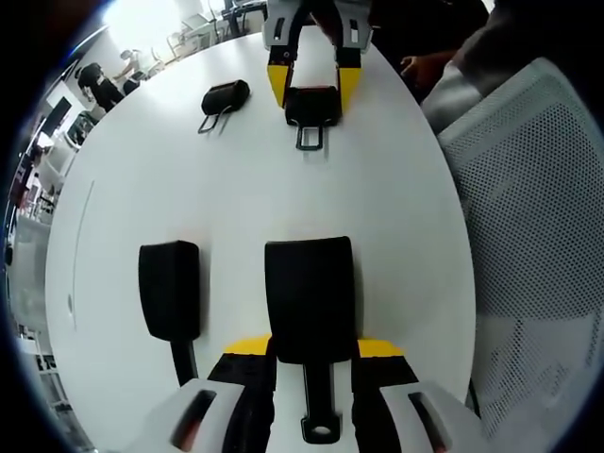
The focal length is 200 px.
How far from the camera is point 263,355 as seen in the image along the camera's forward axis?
0.254 feet

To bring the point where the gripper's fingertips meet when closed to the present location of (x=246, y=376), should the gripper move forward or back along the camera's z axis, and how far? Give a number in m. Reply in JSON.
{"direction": "back", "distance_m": 0.055}

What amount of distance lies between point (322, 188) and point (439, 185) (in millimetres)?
104

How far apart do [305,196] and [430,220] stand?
3.98 inches

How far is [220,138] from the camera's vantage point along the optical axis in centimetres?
17.4

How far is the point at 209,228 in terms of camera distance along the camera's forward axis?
0.148 metres

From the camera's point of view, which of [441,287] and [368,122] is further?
[368,122]

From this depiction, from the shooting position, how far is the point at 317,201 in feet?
0.483

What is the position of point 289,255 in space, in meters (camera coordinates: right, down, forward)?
(-0.012, 0.008, 0.106)

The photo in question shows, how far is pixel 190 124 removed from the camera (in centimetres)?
18.8

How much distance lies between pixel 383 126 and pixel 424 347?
0.643 ft

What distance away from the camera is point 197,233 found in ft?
0.486

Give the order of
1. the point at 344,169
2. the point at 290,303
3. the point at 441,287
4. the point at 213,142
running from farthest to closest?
the point at 213,142
the point at 344,169
the point at 441,287
the point at 290,303

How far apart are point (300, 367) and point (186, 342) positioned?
0.085 meters

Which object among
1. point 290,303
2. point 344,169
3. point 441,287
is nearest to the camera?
point 290,303

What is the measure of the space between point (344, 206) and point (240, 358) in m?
0.119

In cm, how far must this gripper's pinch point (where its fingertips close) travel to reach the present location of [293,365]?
3.3

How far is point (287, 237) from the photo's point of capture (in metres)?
0.142

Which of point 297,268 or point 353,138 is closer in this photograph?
point 297,268

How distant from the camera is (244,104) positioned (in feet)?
0.612

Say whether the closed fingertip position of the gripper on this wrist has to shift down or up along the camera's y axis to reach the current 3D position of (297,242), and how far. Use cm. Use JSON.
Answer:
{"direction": "up", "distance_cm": 5.7}

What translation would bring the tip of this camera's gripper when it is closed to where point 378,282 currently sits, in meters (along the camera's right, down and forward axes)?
(0.043, -0.029, 0.014)

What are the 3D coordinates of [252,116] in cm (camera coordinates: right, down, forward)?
(-6.2, -13.1, 17.8)

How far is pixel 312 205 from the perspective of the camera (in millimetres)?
147

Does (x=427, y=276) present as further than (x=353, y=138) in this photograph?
No

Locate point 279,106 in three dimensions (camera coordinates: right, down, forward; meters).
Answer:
(-0.031, -0.133, 0.167)

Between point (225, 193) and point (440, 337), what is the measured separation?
0.682 feet
